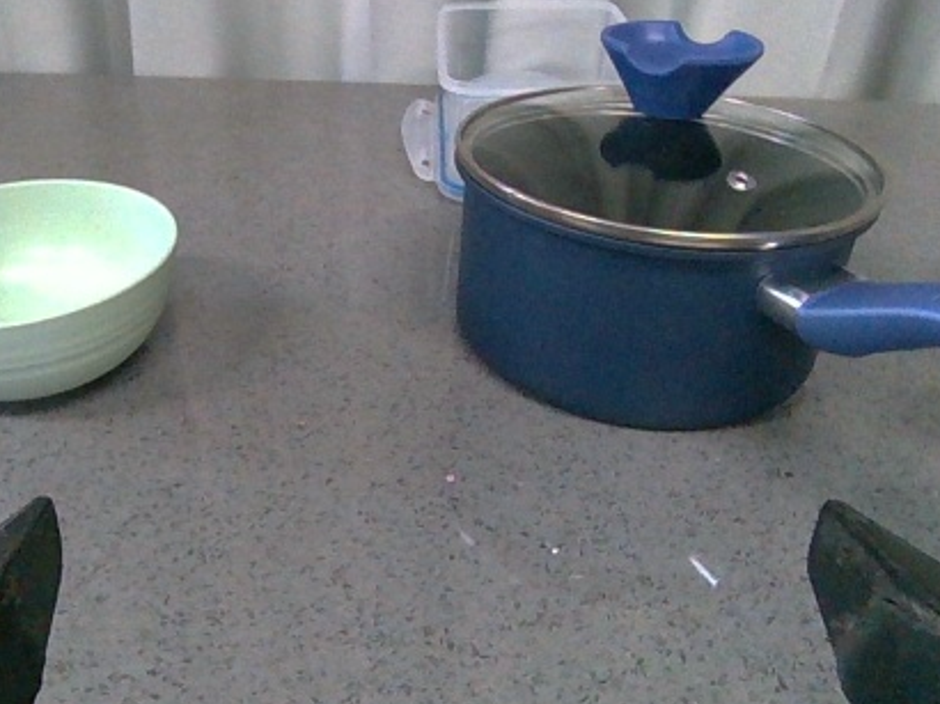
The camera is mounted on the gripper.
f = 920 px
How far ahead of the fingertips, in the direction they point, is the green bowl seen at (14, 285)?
12.4 in.

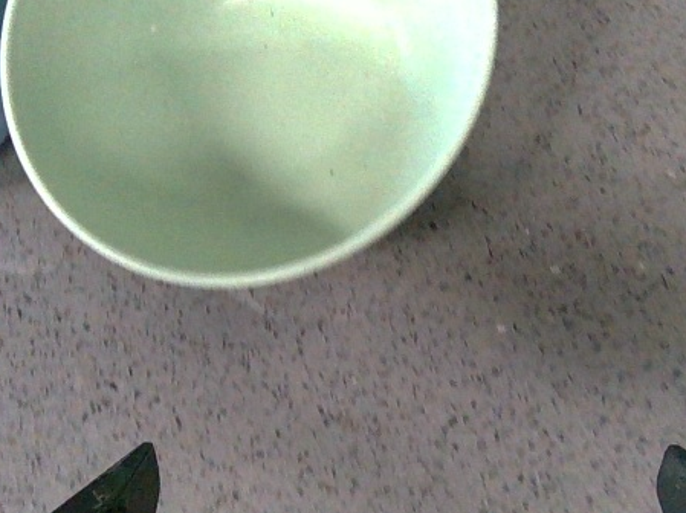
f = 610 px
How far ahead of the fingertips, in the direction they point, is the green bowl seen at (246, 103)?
6.0 in.

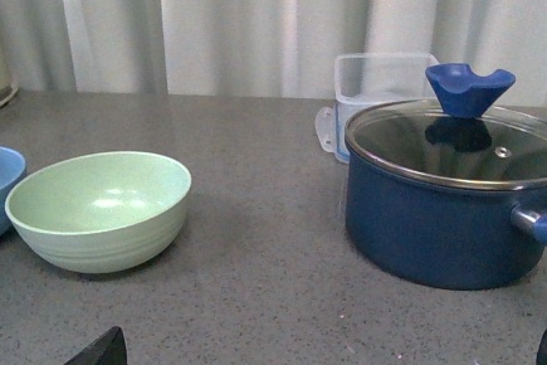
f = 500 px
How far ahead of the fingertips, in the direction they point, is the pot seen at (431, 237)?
8.7 in.

